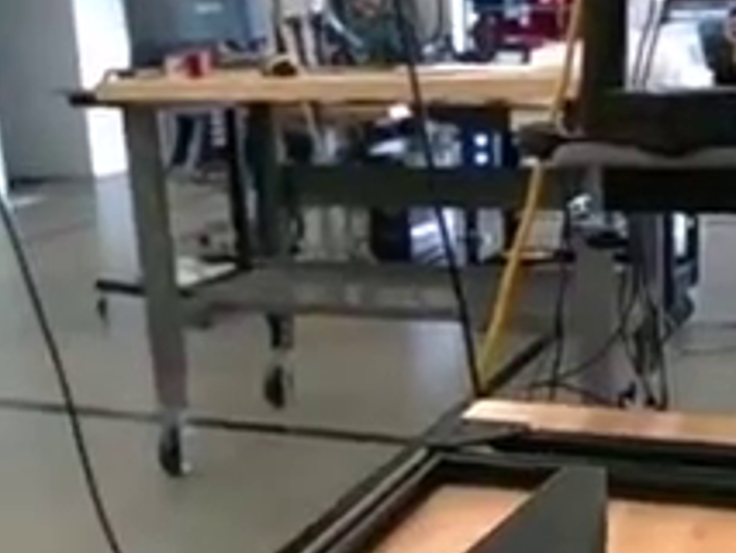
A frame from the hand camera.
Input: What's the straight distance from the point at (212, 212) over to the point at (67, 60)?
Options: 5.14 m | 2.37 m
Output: 2.37 m
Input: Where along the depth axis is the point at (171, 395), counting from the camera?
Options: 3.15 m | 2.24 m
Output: 3.15 m
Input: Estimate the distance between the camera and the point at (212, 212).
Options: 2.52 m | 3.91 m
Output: 3.91 m
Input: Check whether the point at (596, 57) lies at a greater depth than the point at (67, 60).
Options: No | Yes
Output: No
